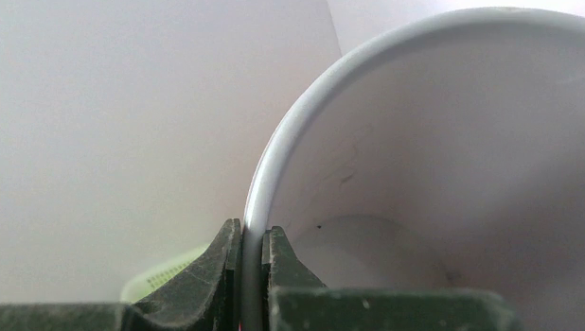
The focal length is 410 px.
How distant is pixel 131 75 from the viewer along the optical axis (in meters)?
0.626

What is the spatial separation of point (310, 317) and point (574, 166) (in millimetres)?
190

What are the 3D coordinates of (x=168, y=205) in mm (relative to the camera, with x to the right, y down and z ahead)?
(-238, 77, 771)

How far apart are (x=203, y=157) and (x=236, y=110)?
0.108 m

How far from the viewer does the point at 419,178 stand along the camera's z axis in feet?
0.671

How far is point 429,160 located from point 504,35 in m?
0.064

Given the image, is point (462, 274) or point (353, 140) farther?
point (462, 274)

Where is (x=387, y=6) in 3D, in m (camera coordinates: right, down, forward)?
(0.110, -0.186, 0.491)

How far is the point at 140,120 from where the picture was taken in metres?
0.668

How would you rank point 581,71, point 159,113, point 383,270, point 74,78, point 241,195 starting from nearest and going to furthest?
1. point 581,71
2. point 383,270
3. point 74,78
4. point 159,113
5. point 241,195

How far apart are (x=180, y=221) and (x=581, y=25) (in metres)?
0.743

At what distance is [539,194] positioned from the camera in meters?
0.192

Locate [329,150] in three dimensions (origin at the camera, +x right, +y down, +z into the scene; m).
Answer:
(0.015, -0.006, 0.173)

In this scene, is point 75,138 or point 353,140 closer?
point 353,140

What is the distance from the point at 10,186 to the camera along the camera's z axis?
2.126 feet

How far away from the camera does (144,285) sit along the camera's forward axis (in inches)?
32.66

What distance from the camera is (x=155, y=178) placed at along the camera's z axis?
73.2 cm

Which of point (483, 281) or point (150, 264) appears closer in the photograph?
point (483, 281)

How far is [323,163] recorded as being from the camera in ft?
0.573

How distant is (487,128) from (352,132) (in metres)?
0.061

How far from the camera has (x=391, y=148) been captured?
0.624 ft

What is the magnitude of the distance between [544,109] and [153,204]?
2.284ft

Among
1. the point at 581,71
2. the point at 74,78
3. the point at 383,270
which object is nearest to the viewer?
the point at 581,71
